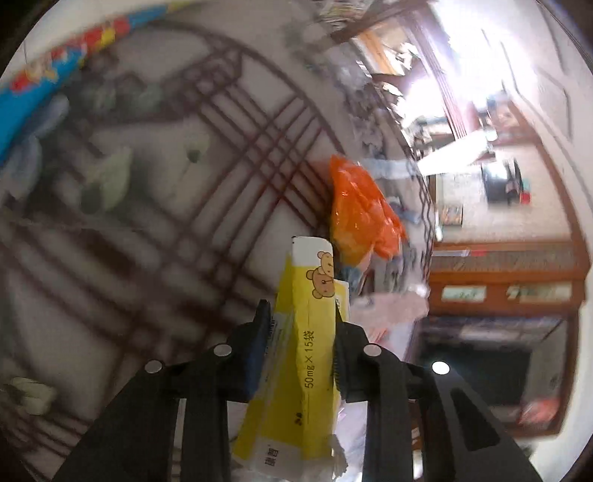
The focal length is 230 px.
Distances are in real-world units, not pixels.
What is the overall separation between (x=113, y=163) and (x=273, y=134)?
0.390ft

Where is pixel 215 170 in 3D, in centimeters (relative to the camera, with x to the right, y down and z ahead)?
(-5.0, -4.4, 13.2)

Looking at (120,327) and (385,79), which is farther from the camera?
(385,79)

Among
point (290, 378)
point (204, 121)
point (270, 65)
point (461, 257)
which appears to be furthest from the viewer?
point (461, 257)

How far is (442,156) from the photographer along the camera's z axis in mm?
433

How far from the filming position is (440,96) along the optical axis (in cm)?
34.4

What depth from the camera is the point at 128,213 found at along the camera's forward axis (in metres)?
0.094

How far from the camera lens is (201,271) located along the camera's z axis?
122 millimetres

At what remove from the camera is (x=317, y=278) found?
95 mm

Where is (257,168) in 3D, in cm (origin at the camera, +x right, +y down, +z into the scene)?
(-2.7, -5.1, 15.5)

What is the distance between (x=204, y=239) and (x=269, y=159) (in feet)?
0.252

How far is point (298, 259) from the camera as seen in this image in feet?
0.319

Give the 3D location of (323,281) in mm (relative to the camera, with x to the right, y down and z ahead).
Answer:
(11, 17, 95)

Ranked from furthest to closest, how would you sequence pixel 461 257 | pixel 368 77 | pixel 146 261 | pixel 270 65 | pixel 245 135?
1. pixel 461 257
2. pixel 368 77
3. pixel 270 65
4. pixel 245 135
5. pixel 146 261

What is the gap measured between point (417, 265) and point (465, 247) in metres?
2.232

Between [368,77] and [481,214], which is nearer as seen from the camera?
[368,77]

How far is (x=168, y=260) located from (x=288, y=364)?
0.080 m

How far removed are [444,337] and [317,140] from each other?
3551 millimetres

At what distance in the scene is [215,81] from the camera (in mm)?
131

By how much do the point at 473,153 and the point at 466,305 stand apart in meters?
2.050

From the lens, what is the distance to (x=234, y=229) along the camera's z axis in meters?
0.140

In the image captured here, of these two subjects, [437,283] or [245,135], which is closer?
[245,135]

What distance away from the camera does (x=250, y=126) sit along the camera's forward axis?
151 mm
